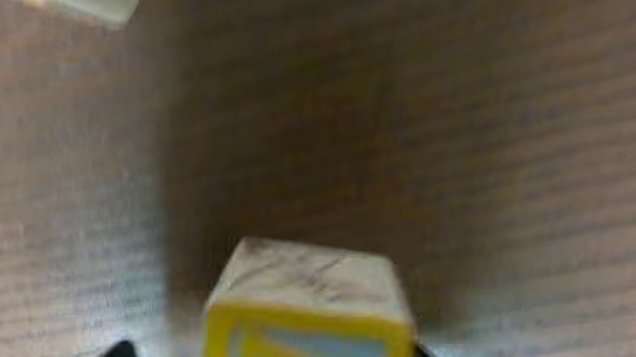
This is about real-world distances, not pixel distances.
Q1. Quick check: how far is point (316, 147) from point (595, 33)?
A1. Roughly 5.3 centimeters

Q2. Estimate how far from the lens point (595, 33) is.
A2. Roughly 10.0 centimeters

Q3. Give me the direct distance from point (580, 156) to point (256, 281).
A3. Roughly 6.3 centimeters

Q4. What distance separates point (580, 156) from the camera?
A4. Roughly 10.3 centimeters

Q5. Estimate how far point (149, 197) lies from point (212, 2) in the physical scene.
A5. Roughly 4.0 centimeters

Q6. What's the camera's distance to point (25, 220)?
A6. Roughly 10.6 centimeters

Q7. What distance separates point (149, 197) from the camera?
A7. Roughly 10.5 centimeters

